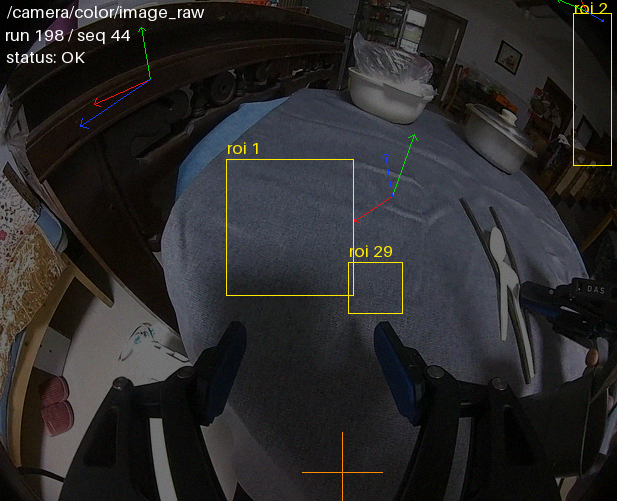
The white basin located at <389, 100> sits 34.1 cm from the camera.
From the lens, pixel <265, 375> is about 13.5 cm away.
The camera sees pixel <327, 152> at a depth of 27.8 cm.
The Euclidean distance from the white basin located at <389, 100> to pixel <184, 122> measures 34.9 cm.
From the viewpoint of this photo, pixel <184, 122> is 24.7 cm away.
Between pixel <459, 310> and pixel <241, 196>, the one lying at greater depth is pixel <241, 196>.
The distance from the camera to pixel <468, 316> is 17.3 cm.
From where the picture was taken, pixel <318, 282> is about 17.5 cm away.
